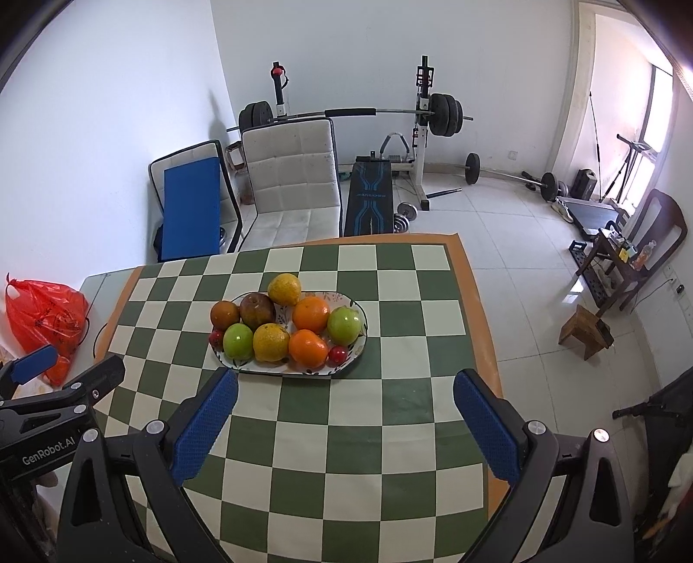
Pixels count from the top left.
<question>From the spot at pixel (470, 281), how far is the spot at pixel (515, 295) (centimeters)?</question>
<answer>About 111 centimeters, straight-line.</answer>
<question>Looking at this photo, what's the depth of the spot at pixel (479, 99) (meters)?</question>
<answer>The camera is 1.57 meters from the spot at pixel (479, 99).</answer>
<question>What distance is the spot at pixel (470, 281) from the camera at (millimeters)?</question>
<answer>It's about 509 millimeters away.</answer>
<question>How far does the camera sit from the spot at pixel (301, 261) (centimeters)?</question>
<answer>Maybe 57 centimeters.</answer>
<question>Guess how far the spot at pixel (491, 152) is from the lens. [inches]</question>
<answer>Its depth is about 78 inches.</answer>
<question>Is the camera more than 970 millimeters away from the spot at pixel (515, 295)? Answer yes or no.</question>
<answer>yes</answer>
